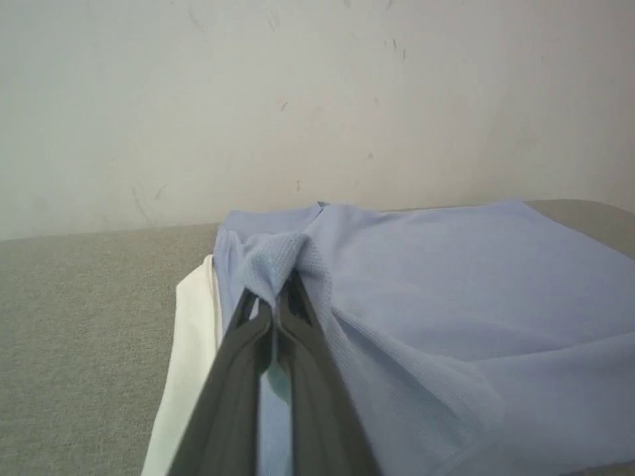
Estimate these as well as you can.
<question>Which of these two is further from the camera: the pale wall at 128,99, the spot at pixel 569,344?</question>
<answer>The pale wall at 128,99</answer>
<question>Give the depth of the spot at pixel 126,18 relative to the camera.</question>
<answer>Roughly 0.364m</answer>
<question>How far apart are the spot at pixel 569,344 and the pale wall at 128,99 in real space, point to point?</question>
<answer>Roughly 0.538m</answer>
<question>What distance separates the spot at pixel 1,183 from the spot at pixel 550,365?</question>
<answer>Roughly 0.670m</answer>
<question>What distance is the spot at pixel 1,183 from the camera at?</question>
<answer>Roughly 0.423m</answer>
